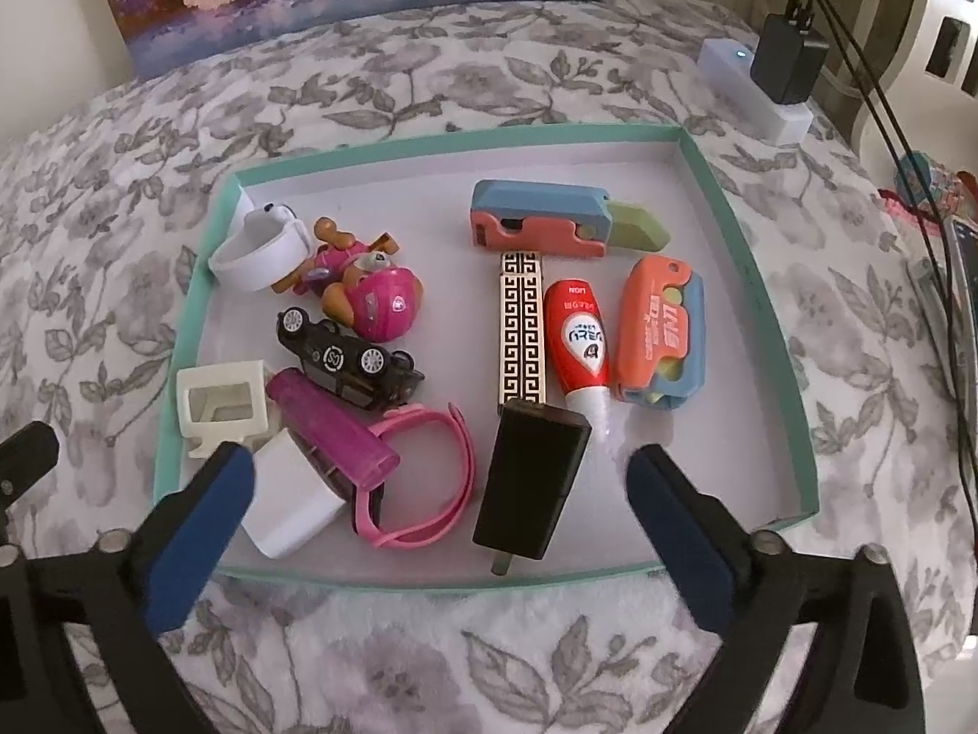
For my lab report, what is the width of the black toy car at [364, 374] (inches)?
1.0 in.
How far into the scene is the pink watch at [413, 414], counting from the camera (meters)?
0.189 m.
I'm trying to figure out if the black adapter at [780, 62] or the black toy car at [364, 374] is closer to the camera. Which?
The black toy car.
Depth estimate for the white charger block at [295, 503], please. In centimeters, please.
16.4 cm.
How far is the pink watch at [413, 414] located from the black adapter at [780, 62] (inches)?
13.9 in.
